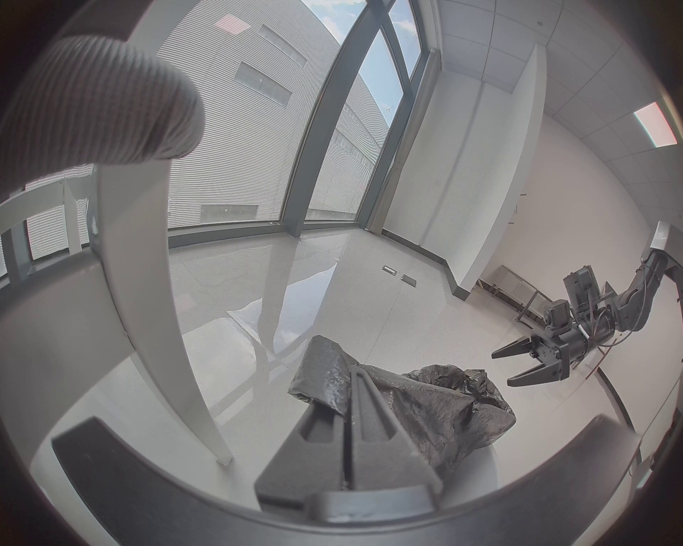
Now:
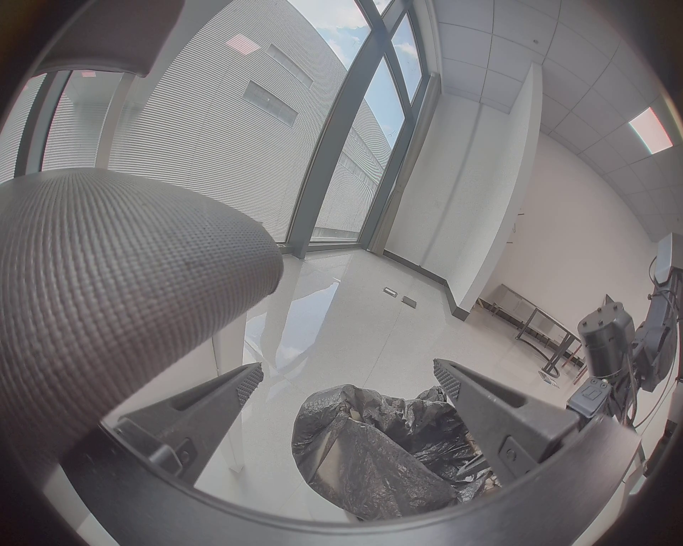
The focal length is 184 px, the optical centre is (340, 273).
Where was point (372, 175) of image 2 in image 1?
[369, 154]
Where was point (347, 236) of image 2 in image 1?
[345, 217]
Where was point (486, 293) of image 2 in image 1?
[486, 274]
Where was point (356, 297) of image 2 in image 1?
[355, 277]
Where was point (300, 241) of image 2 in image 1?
[295, 219]
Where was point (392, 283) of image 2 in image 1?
[391, 261]
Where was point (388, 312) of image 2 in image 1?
[388, 291]
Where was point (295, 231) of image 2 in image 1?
[289, 209]
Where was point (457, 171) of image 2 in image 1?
[457, 149]
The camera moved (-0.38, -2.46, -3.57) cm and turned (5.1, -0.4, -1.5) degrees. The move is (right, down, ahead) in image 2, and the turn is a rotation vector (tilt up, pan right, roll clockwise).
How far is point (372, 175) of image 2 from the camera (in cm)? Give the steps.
Same point in image 1: (369, 154)
Lens distortion: too large to triangulate
Depth ~ 208.1 cm
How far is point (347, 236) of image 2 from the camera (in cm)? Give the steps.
Same point in image 1: (345, 217)
Lens distortion: small
With the camera's turn undone = (345, 217) rotated by (-5.1, 0.4, 1.5) degrees = (347, 235)
Parallax in y = 235 - 236 = -1 px, too small to triangulate
Depth ~ 230.9 cm
